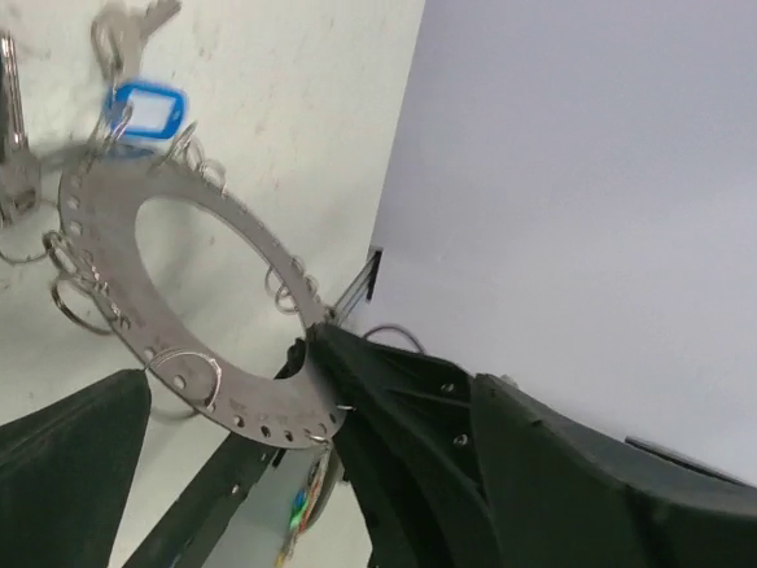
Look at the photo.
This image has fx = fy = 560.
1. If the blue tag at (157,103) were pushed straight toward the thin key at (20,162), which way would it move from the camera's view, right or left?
left
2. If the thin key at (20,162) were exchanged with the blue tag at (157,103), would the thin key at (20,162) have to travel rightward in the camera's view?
yes
